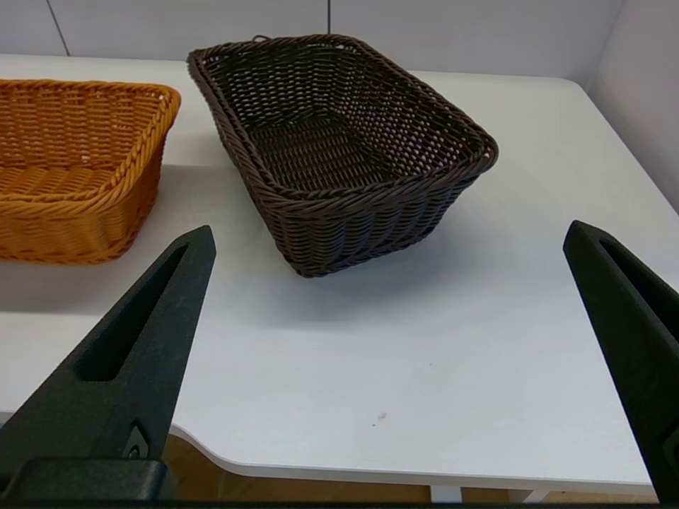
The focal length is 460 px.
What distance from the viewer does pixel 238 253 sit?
0.417 metres

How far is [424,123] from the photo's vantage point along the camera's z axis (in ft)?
1.413

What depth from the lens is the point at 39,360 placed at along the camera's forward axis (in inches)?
12.94

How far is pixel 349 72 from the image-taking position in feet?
1.730

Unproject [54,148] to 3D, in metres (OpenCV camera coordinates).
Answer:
(-0.309, -0.114, 0.496)

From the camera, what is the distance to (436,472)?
0.273m

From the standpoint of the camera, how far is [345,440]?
0.943ft

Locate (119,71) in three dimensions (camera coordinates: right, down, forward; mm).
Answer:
(-348, -291, 727)

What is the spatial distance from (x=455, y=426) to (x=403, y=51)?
1.993 feet

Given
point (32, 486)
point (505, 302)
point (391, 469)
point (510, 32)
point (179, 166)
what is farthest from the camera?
point (510, 32)

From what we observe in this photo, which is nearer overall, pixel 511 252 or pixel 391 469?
pixel 391 469

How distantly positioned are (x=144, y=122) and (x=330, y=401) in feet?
1.140

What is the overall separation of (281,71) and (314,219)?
0.932 ft

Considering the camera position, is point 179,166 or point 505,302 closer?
point 505,302

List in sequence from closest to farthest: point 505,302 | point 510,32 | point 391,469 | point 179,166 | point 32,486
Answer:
point 32,486 → point 391,469 → point 505,302 → point 179,166 → point 510,32

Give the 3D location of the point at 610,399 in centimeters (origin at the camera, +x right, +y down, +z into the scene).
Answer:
(18.7, 10.0, 31.0)

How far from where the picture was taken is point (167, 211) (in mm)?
462

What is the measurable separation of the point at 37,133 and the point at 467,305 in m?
0.475

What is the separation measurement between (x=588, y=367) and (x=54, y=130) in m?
0.552

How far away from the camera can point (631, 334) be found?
0.093 meters

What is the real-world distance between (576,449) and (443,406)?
86 mm

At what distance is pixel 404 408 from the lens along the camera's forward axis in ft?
0.998

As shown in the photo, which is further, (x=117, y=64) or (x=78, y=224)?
(x=117, y=64)
